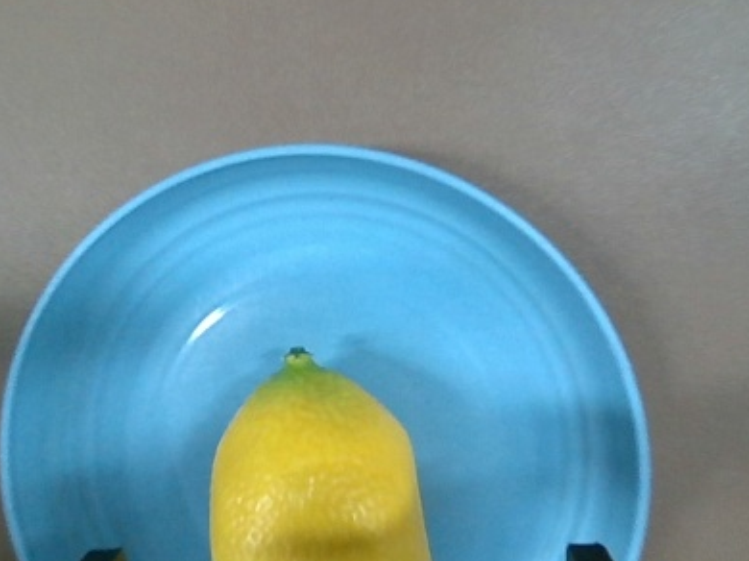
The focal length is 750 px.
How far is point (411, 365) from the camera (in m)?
0.231
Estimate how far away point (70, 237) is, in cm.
24.5
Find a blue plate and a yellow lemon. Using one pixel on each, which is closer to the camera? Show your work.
Blue plate: at (507, 321), depth: about 22.4 cm
Yellow lemon: at (319, 519), depth: about 18.2 cm
Compare the depths: 18.2 < 22.4
Closer: yellow lemon
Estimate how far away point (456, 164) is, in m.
0.234
